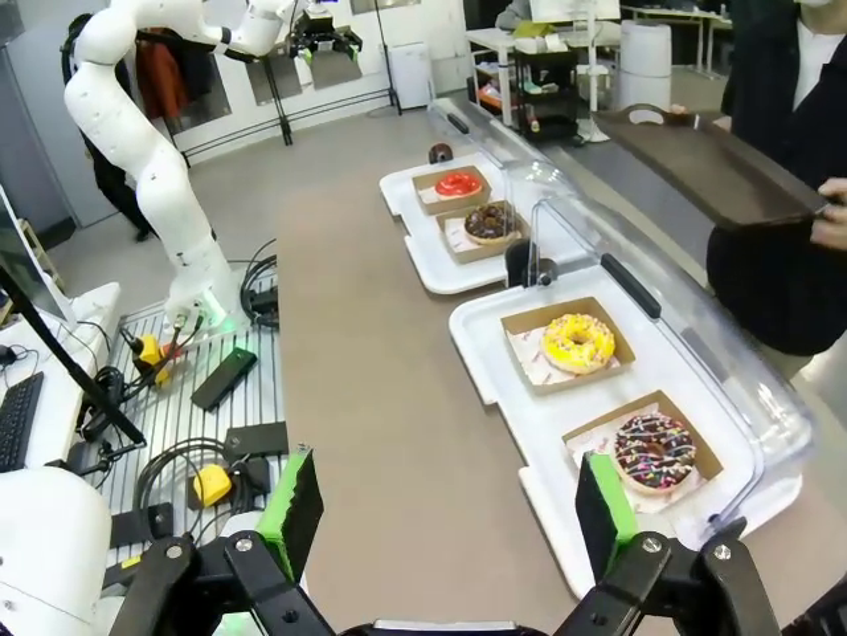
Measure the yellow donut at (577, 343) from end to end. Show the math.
True span: about 9.3 cm
Edge pixels: (546, 327), (609, 359)
Span in pixels = sqrt((609 - 546)^2 + (359 - 327)^2) = 71 px
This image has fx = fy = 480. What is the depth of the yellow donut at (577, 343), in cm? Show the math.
Distance from the camera = focal length * true span / span in pixels = 480 * 9.3 / 71 = 62.9 cm
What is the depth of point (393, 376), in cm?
65.4
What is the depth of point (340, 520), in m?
0.511
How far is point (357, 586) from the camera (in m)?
0.451
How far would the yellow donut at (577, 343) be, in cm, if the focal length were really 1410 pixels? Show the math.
Distance from the camera = focal length * true span / span in pixels = 1410 * 9.3 / 71 = 184.7 cm
